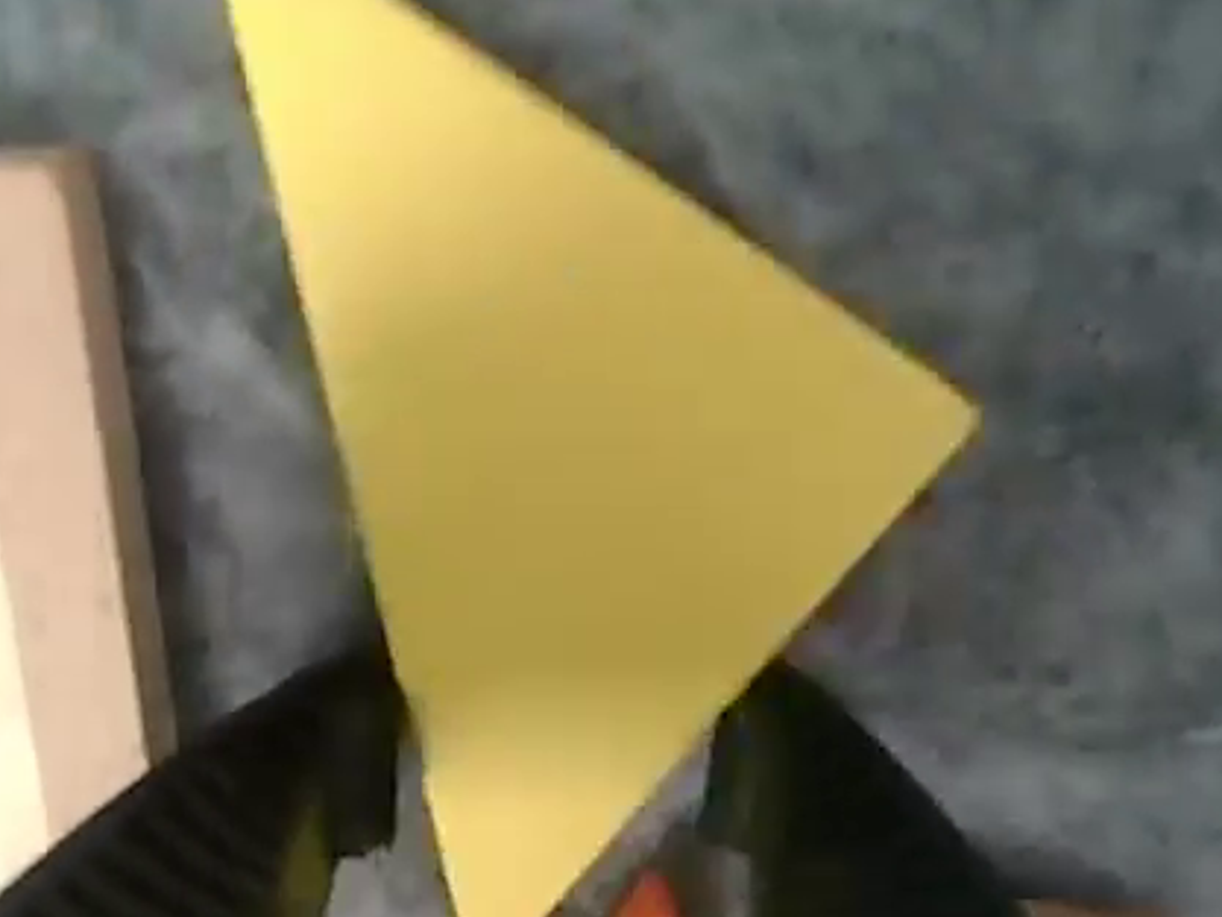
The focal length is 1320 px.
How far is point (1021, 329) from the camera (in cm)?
10.4
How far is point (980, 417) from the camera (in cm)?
10.7
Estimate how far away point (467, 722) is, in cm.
10.9
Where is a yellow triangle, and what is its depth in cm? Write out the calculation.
Position in the image: (628, 446)
Edges: (337, 433), (835, 307)
Size in pixels = √((835 − 337)² + (433 − 307)²) = 514 px
True size ≈ 3.8 cm
Distance from the camera = focal length × true size ÷ size in pixels = 1320 × 3.8 ÷ 514 = 9.8 cm
